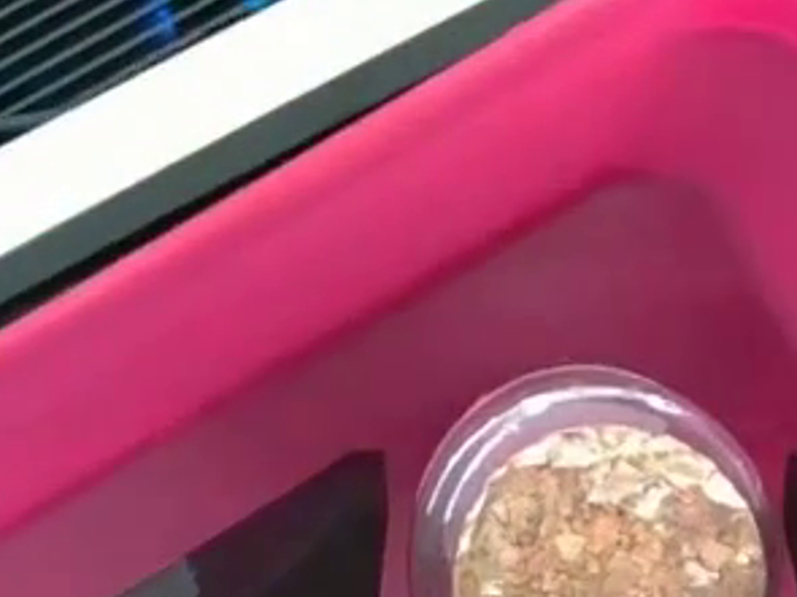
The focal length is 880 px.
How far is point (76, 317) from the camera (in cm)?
8.2
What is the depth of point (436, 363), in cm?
14.4
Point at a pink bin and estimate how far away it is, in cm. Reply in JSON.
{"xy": [722, 193], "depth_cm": 14.0}
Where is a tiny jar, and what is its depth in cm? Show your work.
Position in the image: (595, 544)
Edge pixels: (414, 556), (774, 556)
Span in pixels = 774 - 414 = 360 px
Real span ≈ 3.9 cm
Distance from the camera = focal length * real span / span in pixels = 880 * 3.9 / 360 = 9.5 cm
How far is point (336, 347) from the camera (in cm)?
14.3
